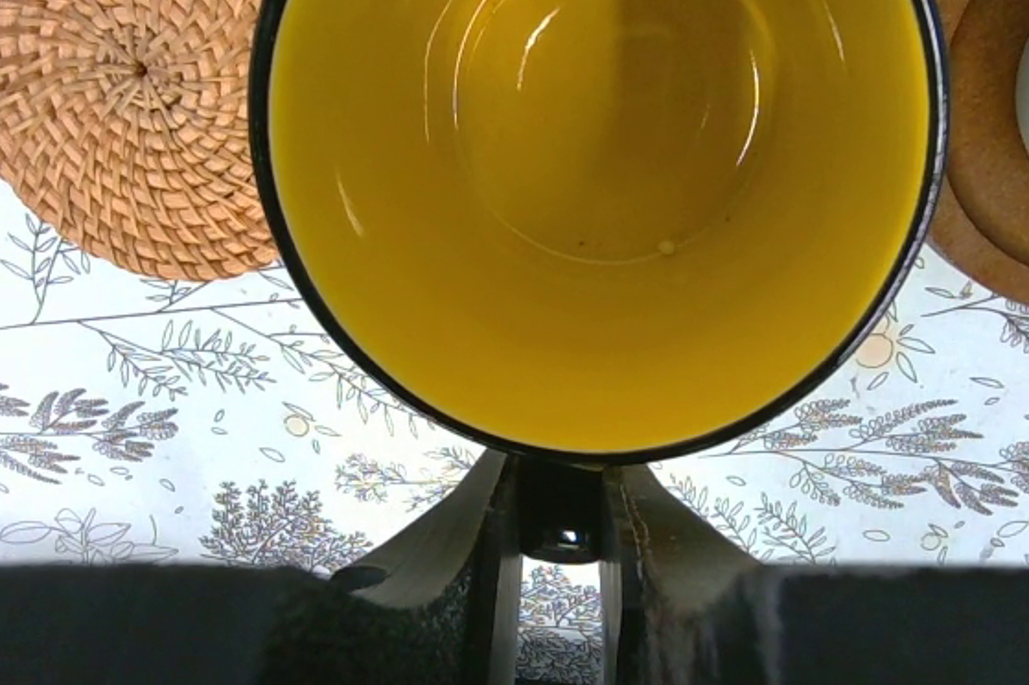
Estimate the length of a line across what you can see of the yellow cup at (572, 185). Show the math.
Real size ~ 8.8 cm
Opposite edges: (258, 185), (937, 185)
Apparent size = 937 - 258 = 679 px
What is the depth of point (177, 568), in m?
0.035
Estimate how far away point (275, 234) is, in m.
0.099
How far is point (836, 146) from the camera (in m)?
0.112
